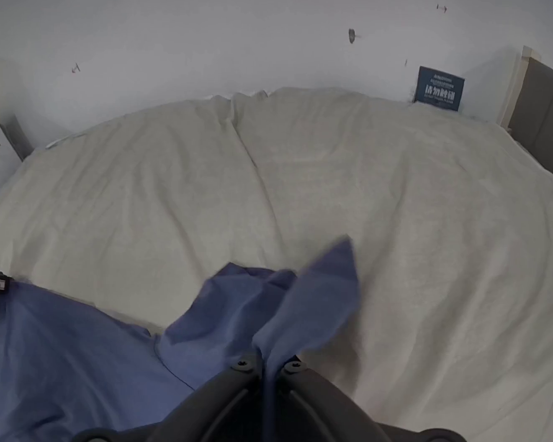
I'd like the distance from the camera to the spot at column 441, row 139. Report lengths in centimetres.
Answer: Its depth is about 43.0 cm.
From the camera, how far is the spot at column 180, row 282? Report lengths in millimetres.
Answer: Depth: 245 mm.
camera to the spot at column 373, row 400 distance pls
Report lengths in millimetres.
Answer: Somewhere near 151 mm.
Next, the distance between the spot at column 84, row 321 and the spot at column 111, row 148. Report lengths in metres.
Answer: The distance is about 0.474 m.
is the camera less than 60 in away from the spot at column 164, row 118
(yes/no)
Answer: yes
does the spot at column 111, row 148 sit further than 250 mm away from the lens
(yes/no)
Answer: yes
